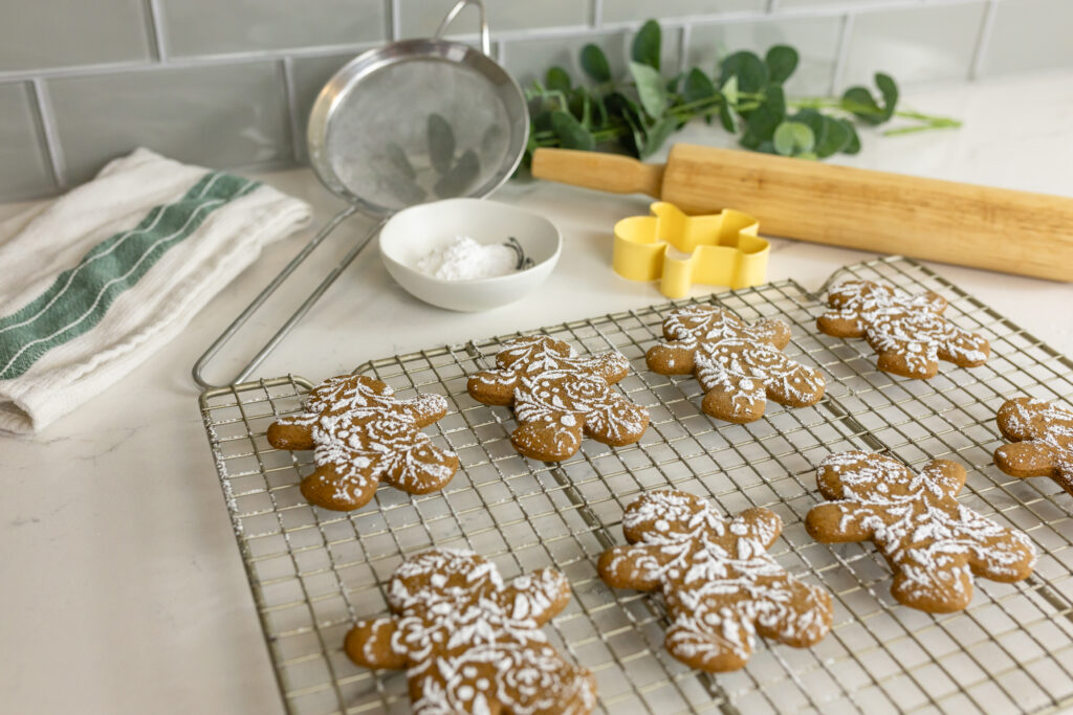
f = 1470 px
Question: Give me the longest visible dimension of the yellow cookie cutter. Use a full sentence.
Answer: Tip to tip, the yellow cookie cutter measures about 9 cm.

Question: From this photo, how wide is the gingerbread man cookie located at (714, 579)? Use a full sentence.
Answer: The breadth of the gingerbread man cookie located at (714, 579) is about 7 cm.

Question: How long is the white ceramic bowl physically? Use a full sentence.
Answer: The actual length of the white ceramic bowl is close to 10 cm.

